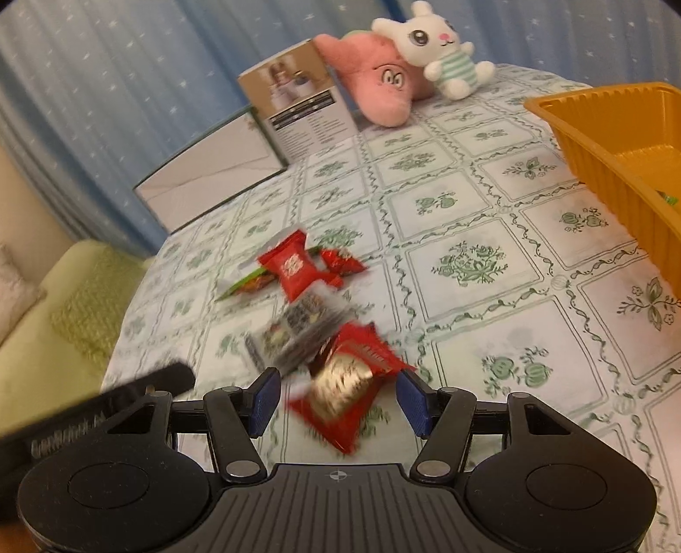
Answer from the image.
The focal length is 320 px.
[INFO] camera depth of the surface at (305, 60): 41.8 centimetres
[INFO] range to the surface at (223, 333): 28.3 centimetres
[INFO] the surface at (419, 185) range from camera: 30.6 centimetres
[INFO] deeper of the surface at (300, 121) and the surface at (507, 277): The surface at (300, 121)
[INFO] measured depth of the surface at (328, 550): 3.5 centimetres
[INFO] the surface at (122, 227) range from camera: 113.7 centimetres
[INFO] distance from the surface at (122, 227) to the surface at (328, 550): 145.4 centimetres
